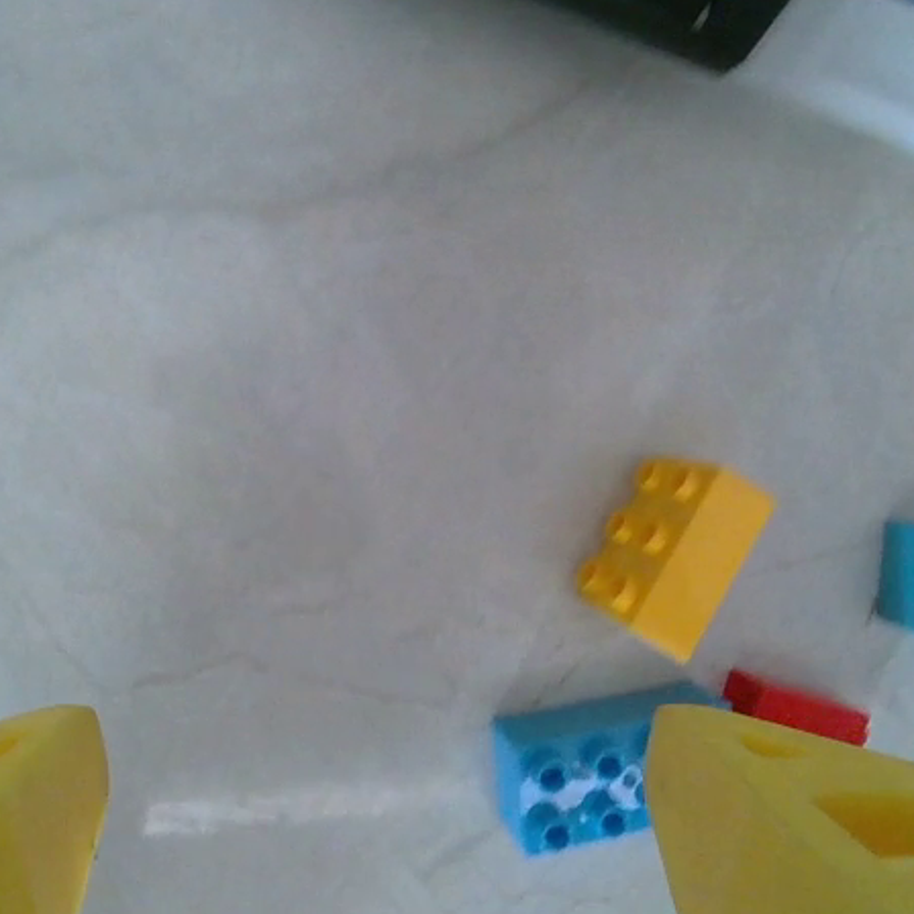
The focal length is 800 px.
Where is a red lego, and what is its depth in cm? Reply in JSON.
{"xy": [755, 696], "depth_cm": 22.9}
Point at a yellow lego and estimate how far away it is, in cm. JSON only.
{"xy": [670, 564], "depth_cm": 20.1}
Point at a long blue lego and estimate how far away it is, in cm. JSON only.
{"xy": [570, 764], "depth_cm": 21.1}
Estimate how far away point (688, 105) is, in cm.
22.6
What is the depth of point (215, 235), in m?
0.20
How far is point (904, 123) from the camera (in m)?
0.20
